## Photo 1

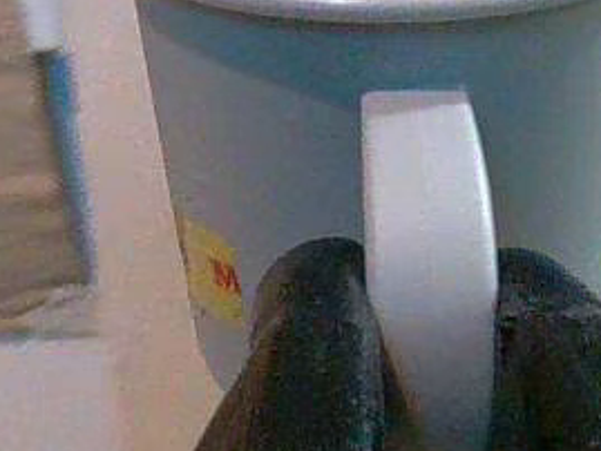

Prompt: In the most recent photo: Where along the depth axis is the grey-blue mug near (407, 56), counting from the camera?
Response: Approximately 0.096 metres

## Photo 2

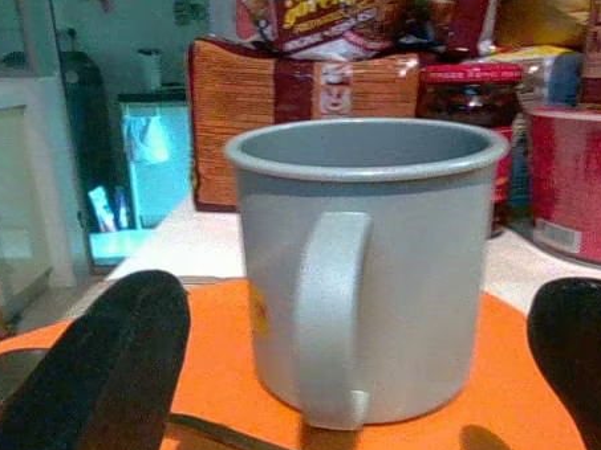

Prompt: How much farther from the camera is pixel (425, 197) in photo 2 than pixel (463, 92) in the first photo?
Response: 0.034 metres

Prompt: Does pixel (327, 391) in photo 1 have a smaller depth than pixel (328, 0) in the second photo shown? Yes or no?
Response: Yes

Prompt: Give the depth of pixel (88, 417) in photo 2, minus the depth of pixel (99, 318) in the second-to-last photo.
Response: -0.406 metres

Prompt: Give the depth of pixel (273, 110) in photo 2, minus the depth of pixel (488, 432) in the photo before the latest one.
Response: 0.289 metres

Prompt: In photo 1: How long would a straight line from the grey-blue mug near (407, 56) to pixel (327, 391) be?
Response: Approximately 0.043 metres

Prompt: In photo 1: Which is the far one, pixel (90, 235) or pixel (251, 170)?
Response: Pixel (90, 235)

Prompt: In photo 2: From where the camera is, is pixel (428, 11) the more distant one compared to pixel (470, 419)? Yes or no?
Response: Yes

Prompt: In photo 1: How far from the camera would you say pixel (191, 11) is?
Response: Approximately 0.109 metres

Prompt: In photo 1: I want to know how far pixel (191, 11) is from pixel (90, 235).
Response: Approximately 0.344 metres

